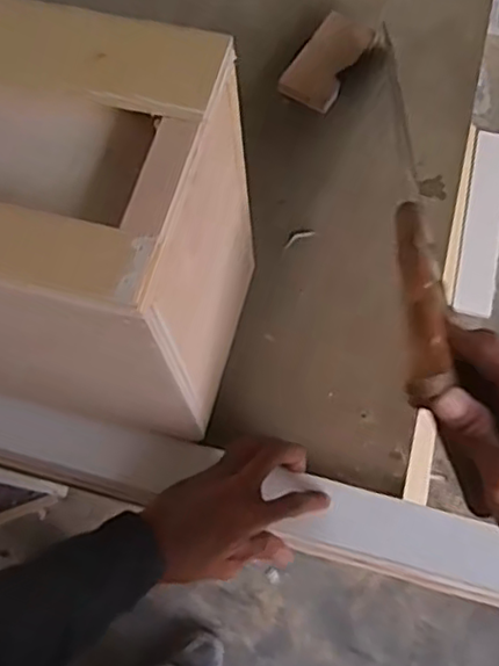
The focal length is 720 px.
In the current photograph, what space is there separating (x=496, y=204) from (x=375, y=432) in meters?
1.100

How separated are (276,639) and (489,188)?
1.033m

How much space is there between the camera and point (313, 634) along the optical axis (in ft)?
4.366

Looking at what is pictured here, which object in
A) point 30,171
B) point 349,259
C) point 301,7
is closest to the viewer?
point 30,171

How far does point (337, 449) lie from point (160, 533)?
0.169 meters

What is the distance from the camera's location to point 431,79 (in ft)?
2.500

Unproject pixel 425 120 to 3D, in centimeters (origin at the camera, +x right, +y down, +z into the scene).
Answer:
(18.5, -22.4, 73.8)

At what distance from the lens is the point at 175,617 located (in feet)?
4.279

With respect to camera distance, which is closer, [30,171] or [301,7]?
[30,171]

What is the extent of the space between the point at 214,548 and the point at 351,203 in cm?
35.2

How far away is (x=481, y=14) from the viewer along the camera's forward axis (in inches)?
31.69

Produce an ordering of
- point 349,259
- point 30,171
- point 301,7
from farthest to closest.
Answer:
point 301,7 → point 349,259 → point 30,171

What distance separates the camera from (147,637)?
126.5 cm

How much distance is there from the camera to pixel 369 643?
51.11 inches

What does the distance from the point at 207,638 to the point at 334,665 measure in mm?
232

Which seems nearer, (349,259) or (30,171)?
(30,171)

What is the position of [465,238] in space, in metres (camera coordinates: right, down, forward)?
(0.475, -0.209, 1.557)

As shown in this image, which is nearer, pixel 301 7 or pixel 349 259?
pixel 349 259

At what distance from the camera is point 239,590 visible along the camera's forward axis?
1320mm

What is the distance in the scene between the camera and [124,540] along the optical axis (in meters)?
0.558

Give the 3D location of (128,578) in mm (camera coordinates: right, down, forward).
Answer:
(-88, 179, 552)

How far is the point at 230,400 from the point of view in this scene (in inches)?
25.19

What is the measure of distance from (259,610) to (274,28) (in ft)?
3.219
